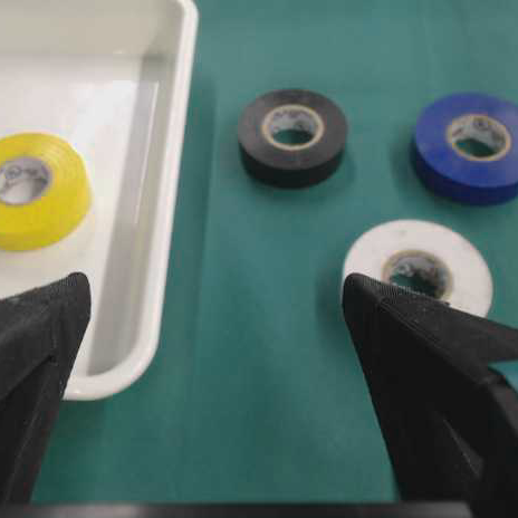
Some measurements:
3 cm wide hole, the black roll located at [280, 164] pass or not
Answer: no
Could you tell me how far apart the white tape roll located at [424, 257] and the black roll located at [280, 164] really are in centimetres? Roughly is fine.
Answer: 10 cm
